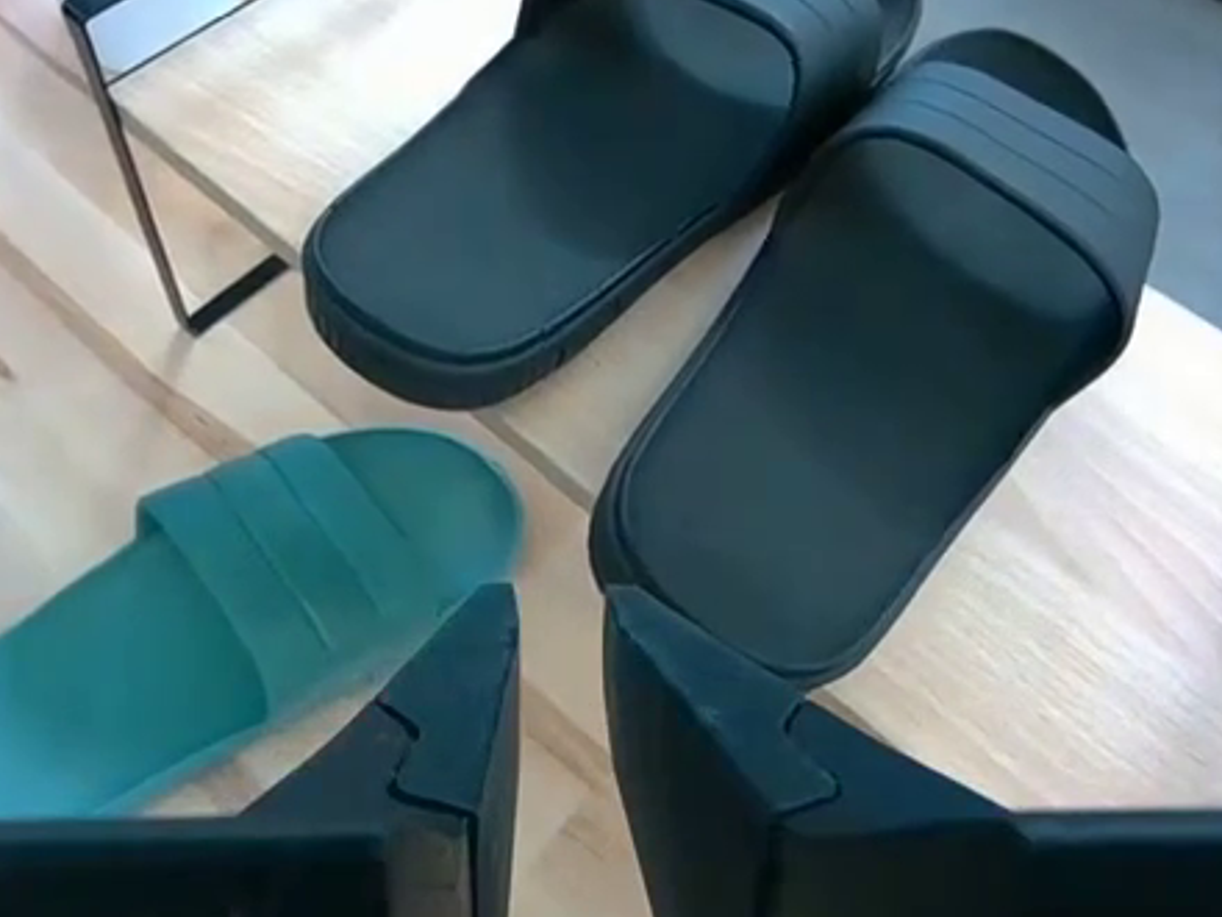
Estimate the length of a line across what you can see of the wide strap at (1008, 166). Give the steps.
Physical size ≈ 8.4 cm
Edges: (887, 92), (1152, 254)
Size in the image = sqrt((1152 - 887)^2 + (254 - 92)^2) = 311 px
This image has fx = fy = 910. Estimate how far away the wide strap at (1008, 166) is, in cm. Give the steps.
Distance = focal length * physical size / size in the image = 910 * 8.4 / 311 = 24.6 cm
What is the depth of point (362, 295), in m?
0.24
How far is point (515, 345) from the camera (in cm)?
23.9
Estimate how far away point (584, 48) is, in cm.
29.4
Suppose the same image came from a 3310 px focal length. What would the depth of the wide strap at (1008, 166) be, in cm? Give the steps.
Distance = focal length * physical size / size in the image = 3310 * 8.4 / 311 = 89.4 cm
